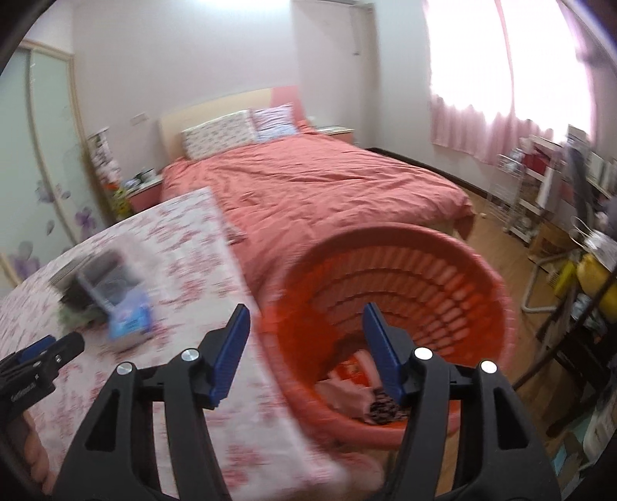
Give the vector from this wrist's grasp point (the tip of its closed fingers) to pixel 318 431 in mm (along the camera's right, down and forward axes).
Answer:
(7, 92, 6)

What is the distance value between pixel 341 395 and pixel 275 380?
0.735ft

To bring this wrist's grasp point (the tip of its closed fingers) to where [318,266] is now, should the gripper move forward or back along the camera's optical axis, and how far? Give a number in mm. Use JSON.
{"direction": "forward", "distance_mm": 183}

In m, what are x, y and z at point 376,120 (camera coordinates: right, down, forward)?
(0.934, -1.759, 2.740)

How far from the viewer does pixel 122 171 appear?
178.6cm

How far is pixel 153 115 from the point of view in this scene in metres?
1.678

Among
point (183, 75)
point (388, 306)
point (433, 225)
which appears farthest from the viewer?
point (183, 75)

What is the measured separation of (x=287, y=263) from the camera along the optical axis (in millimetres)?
278

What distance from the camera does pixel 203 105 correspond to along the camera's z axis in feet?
5.987

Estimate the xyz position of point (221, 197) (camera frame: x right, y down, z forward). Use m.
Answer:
(-0.412, -0.262, 1.064)

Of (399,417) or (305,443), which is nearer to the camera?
(305,443)

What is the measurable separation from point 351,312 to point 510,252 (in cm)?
157.6

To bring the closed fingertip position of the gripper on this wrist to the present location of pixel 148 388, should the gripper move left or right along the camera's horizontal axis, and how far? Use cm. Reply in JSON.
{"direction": "left", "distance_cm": 5.5}

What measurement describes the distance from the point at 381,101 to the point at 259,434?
331.2 centimetres

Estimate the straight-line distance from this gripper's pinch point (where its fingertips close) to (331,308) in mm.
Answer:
242

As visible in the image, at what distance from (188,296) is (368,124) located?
3.231 m

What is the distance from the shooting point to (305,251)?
29.1 centimetres

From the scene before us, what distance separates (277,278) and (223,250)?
9.5 centimetres

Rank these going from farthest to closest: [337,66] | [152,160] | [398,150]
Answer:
[398,150] → [337,66] → [152,160]

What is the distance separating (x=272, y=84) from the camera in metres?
2.048

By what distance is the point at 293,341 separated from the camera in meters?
0.241

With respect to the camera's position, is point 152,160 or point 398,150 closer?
point 152,160

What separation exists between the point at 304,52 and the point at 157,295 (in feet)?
9.389

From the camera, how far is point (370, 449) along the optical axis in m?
0.125

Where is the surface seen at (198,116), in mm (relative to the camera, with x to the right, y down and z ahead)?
(-1057, -1310, 1855)

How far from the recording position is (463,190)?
1.984m
